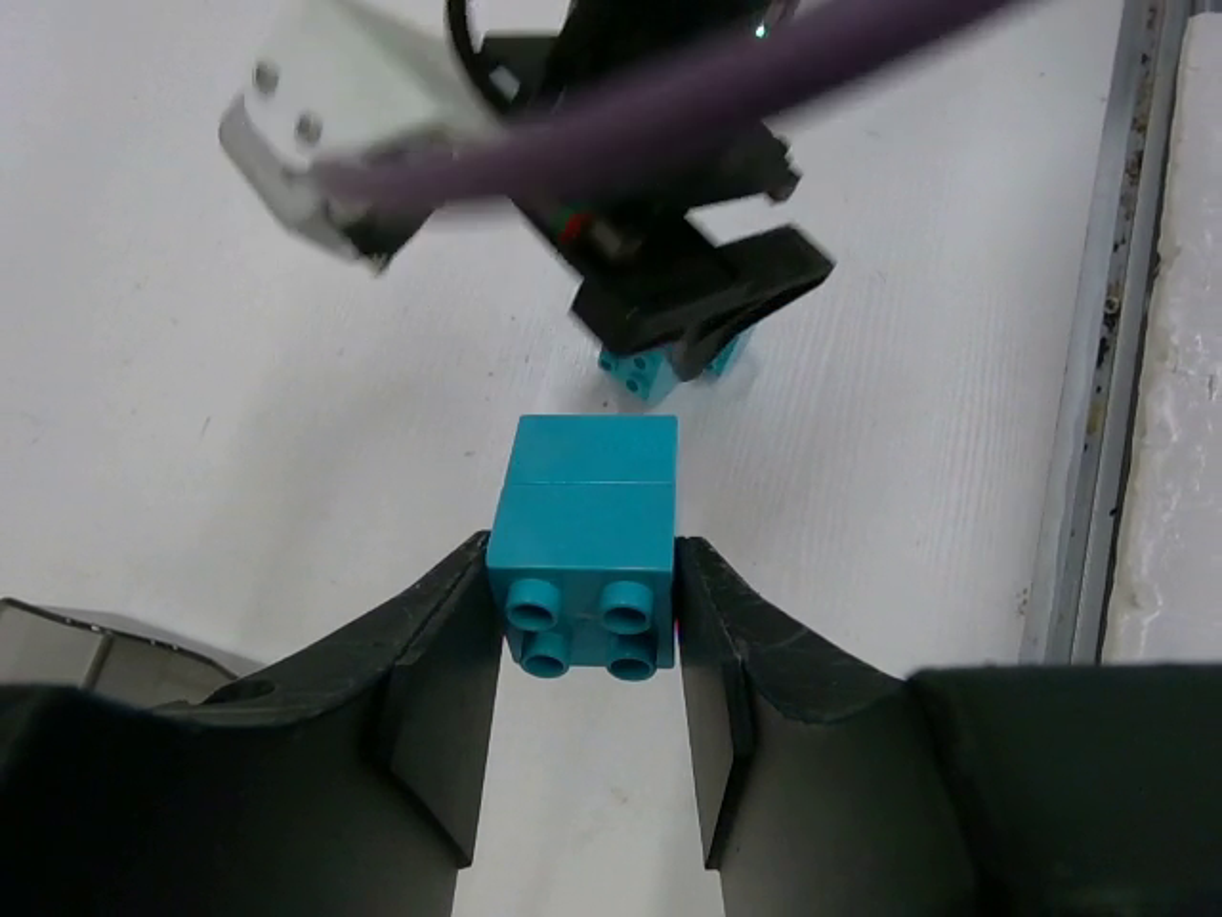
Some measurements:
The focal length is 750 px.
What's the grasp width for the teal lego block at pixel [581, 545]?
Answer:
Just about 3.2 cm.
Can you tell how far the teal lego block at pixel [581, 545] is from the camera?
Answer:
Roughly 12.6 cm.
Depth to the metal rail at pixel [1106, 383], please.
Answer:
Approximately 36.3 cm.
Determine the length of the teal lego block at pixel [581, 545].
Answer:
around 4.8 cm
